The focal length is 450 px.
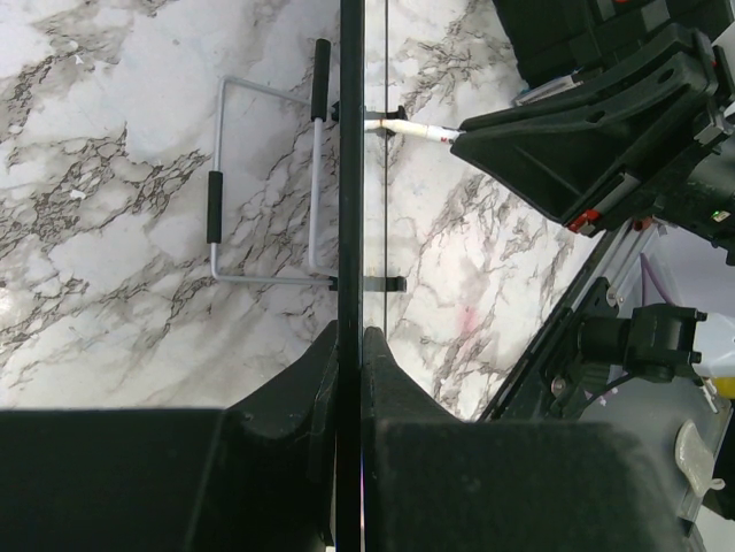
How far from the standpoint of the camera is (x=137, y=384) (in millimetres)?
302

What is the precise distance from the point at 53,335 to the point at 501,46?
539mm

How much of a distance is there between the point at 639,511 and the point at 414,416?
0.155ft

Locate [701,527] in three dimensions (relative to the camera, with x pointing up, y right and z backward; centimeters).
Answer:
(-57.0, 76.7, -103.4)

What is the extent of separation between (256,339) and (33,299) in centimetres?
14.6

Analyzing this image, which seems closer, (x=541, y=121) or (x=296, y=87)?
(x=541, y=121)

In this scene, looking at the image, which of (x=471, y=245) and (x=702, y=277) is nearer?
(x=471, y=245)

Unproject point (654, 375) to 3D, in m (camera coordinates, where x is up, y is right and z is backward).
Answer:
(-0.106, 0.320, -0.503)

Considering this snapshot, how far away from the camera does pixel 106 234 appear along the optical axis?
29.3cm

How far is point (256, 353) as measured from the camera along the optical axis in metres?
0.35

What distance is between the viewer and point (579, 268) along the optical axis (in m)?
0.63

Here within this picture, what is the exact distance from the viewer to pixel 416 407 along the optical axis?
81 millimetres

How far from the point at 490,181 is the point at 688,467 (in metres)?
0.68

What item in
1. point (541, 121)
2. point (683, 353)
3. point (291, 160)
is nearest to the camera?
point (541, 121)

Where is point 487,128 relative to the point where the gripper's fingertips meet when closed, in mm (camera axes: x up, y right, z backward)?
(108, 75, -113)

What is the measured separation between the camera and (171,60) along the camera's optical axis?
0.32 m

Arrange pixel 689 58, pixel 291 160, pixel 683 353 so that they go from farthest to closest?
1. pixel 683 353
2. pixel 291 160
3. pixel 689 58

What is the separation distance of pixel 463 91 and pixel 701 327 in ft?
1.20

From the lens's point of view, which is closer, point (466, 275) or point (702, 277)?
point (466, 275)

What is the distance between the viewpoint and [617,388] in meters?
0.68

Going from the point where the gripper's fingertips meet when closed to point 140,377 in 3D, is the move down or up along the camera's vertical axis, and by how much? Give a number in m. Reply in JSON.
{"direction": "down", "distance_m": 0.047}

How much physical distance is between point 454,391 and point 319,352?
0.39 meters

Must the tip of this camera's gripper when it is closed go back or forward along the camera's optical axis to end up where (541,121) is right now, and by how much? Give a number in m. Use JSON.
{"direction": "forward", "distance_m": 0.097}

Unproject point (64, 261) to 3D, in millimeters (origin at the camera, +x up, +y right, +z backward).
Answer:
(12, -192, -279)

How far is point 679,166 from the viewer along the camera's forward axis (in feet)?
0.71

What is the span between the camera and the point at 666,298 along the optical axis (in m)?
0.79

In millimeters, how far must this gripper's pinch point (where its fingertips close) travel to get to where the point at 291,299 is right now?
228
